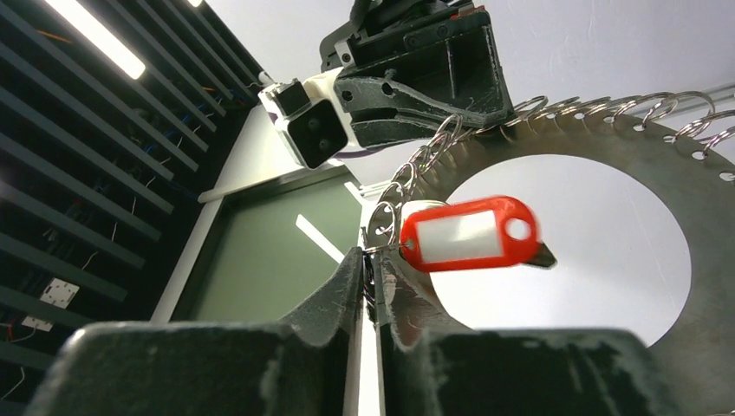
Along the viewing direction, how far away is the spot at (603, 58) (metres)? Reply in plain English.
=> The spot at (603, 58) is at a depth of 0.79 meters.
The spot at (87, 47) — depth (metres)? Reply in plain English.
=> Measured from the camera, the spot at (87, 47) is 1.59 meters away.
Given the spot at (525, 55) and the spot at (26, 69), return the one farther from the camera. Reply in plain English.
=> Of the two, the spot at (525, 55) and the spot at (26, 69), the farther is the spot at (26, 69).
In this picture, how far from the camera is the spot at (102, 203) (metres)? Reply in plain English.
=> The z-distance from the camera to the spot at (102, 203) is 1.51 meters.
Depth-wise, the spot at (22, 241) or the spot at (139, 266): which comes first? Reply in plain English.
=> Comparing the spot at (22, 241) and the spot at (139, 266), the smaller distance from the camera belongs to the spot at (22, 241).
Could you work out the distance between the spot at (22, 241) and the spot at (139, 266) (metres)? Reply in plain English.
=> A string stretched from the spot at (22, 241) to the spot at (139, 266) would measure 0.40 meters.
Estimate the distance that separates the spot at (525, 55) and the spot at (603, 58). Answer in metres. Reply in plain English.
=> distance from the spot at (525, 55) to the spot at (603, 58) is roughly 0.16 meters
